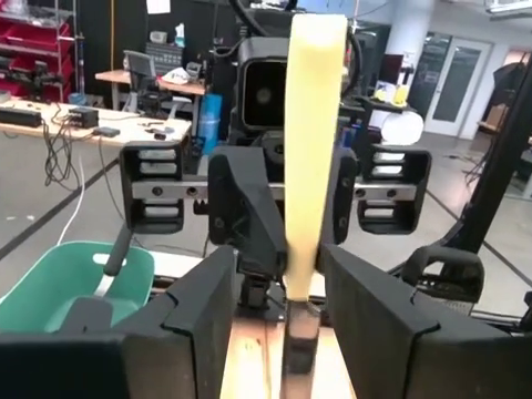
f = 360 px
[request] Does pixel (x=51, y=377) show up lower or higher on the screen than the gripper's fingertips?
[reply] lower
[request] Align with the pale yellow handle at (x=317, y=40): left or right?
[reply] right
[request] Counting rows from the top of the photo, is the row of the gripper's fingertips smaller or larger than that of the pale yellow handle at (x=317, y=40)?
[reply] larger
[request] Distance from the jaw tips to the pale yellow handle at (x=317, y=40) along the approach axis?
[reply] 31 millimetres
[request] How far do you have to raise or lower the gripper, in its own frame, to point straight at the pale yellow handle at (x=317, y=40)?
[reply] up: 65 millimetres
